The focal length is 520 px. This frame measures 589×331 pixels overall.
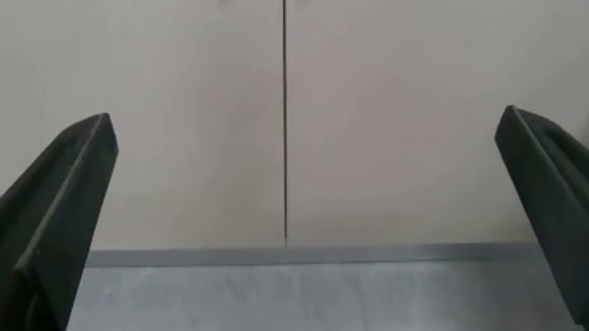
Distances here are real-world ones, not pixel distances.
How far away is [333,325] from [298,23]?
514 mm

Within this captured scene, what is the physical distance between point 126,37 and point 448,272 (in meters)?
0.680

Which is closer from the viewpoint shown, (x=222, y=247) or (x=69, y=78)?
(x=69, y=78)

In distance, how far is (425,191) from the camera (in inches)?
29.73

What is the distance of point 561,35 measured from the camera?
23.22 inches

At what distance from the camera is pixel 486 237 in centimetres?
83.5

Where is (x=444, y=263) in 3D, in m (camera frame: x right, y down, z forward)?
(0.270, 0.177, 0.960)

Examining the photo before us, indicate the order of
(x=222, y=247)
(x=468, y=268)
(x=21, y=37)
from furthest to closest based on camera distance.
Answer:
(x=468, y=268), (x=222, y=247), (x=21, y=37)

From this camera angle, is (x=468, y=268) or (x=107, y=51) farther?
(x=468, y=268)

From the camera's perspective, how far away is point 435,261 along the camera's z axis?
3.146 ft

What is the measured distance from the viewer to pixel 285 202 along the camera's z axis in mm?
759

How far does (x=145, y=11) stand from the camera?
0.543m

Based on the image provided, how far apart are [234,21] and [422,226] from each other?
43.9cm

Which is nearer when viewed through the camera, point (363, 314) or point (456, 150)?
point (456, 150)

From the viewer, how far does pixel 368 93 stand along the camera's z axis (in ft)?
2.072

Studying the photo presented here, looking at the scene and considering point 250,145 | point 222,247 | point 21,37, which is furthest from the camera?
point 222,247

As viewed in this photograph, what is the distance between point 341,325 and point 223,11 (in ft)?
1.795

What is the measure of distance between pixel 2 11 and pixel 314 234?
0.517 metres

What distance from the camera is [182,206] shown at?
75.3 centimetres

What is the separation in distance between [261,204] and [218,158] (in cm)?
10.8

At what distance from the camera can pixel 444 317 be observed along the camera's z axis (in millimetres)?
872

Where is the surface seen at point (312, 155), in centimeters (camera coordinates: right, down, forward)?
(2.3, -1.4, 69.6)

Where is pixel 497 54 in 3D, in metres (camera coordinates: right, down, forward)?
(0.231, -0.127, 0.603)
